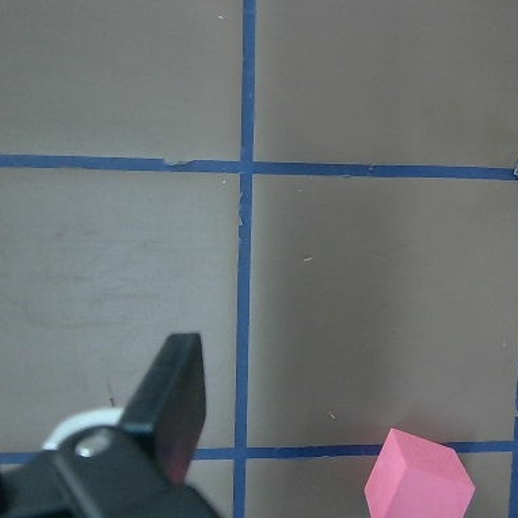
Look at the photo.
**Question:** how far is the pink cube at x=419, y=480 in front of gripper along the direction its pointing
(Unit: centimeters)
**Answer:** 27.1 cm

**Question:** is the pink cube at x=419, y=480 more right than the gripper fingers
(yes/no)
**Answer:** yes

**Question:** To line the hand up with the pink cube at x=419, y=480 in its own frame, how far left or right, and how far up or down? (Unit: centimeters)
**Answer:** right by 3.6 cm, then down by 23.8 cm

